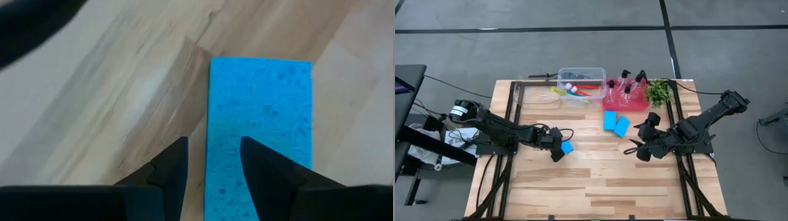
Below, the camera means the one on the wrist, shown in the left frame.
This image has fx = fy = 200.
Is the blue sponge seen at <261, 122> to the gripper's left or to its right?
right
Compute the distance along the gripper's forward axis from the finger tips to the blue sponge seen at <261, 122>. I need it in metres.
0.011 metres
